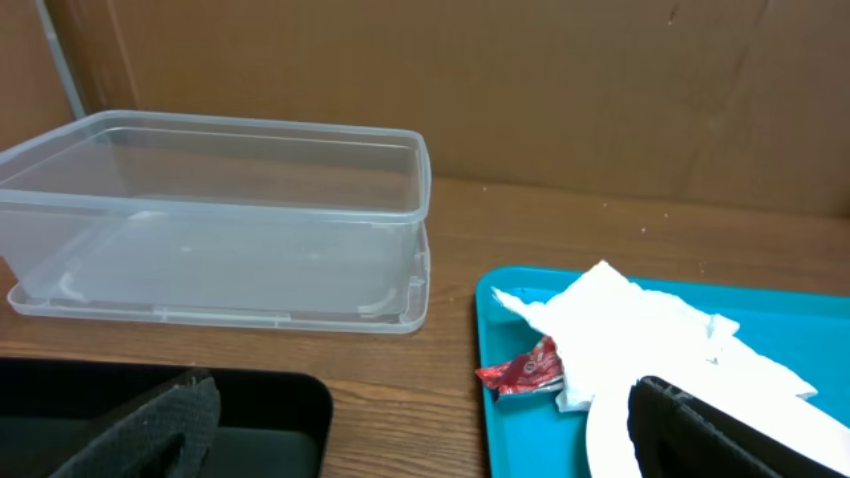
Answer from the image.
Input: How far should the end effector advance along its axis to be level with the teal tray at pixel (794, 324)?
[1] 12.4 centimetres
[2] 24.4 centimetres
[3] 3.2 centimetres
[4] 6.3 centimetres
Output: [2] 24.4 centimetres
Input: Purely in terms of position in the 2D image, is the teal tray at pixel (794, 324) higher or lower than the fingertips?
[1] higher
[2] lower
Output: [1] higher
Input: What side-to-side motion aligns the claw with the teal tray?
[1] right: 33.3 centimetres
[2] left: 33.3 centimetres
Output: [1] right: 33.3 centimetres
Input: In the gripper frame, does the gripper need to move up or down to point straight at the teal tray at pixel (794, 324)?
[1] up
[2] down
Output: [2] down
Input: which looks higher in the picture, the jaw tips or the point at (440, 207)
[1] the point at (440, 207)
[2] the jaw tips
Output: [1] the point at (440, 207)
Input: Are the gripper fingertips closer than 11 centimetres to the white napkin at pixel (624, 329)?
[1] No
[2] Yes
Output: [1] No
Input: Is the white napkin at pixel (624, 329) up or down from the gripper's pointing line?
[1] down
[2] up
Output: [1] down
